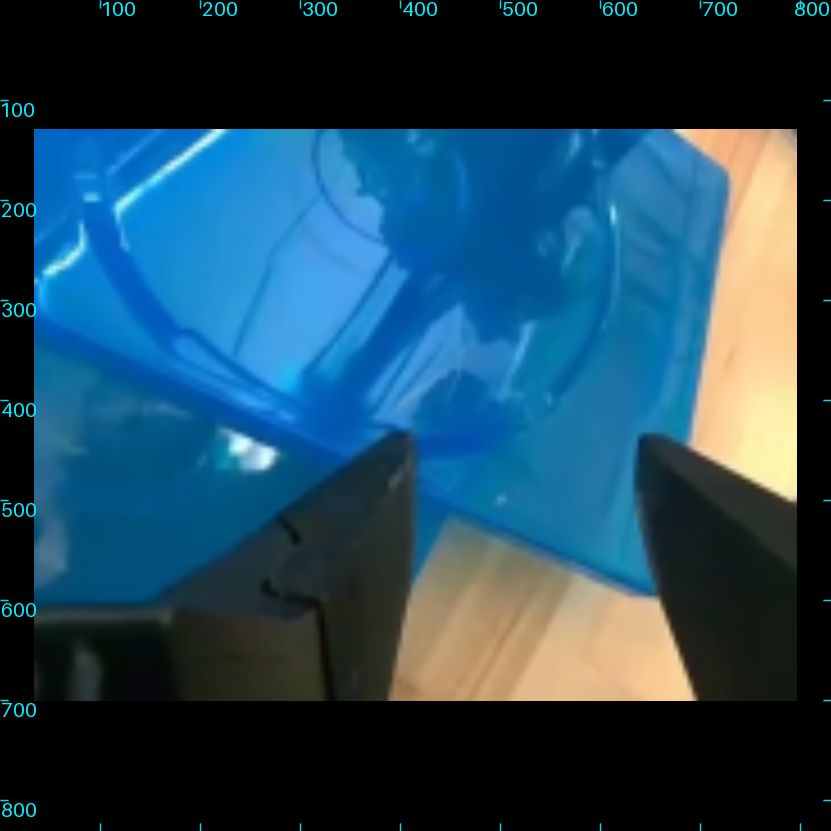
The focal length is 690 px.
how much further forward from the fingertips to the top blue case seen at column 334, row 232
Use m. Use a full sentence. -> Looking down the gripper's axis, the fingertips are behind the top blue case seen at column 334, row 232 by 0.058 metres.
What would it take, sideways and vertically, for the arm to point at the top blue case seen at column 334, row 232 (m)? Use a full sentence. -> The in-plane displacement between the gripper axis and the top blue case seen at column 334, row 232 amounts to 0.041 metres left and 0.026 metres up.
